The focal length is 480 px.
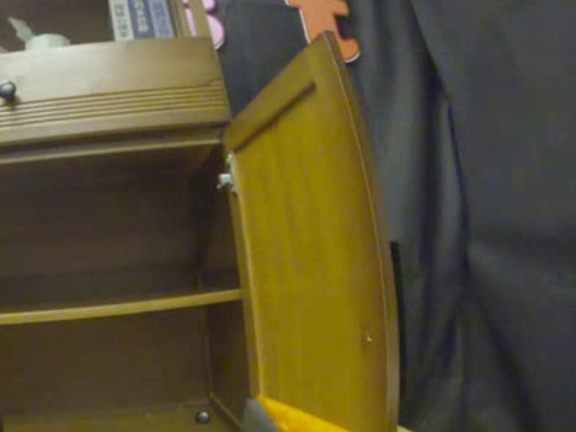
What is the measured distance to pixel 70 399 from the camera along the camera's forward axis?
0.780m

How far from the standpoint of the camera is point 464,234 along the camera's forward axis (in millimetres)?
1113

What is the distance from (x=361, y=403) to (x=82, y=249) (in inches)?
25.41

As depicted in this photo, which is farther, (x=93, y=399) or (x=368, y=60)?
(x=368, y=60)

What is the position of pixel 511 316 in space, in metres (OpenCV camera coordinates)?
(0.558, 0.256, 1.009)

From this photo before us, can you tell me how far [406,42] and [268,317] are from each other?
3.207 ft

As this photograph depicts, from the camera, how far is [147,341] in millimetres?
856

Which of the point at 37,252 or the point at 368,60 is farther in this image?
the point at 368,60

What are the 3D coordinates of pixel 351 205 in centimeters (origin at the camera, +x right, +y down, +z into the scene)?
(4.8, -0.8, 34.4)

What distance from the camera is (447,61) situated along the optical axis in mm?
1133

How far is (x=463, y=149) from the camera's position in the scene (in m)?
1.114

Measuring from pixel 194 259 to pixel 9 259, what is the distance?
352 mm

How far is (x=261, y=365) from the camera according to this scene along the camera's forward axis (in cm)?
53.7

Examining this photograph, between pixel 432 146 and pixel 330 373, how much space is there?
0.871 m

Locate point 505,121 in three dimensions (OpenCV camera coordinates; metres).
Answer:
(0.541, -0.240, 1.013)

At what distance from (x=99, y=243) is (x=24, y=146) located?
1.224 ft

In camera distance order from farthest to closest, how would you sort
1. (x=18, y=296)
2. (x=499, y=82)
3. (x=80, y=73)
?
1. (x=499, y=82)
2. (x=18, y=296)
3. (x=80, y=73)

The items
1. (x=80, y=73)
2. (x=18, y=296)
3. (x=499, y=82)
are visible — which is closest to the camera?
(x=80, y=73)

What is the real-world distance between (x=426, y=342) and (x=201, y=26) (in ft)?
3.033

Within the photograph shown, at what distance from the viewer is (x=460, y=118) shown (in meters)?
1.116

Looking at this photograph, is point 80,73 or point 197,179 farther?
point 197,179

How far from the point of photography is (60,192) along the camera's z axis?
78.1 cm

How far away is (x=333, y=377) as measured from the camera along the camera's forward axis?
0.379m
